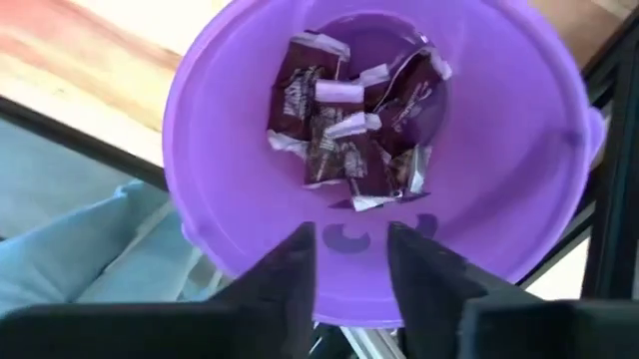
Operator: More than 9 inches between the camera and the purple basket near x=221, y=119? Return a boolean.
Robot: False
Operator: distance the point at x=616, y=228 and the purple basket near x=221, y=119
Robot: 7 inches.
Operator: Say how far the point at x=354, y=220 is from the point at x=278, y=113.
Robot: 3 inches.
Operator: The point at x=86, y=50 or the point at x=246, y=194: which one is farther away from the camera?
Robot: The point at x=86, y=50.
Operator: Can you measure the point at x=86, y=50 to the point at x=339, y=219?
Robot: 8 inches.
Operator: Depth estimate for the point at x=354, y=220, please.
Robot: 8 inches.
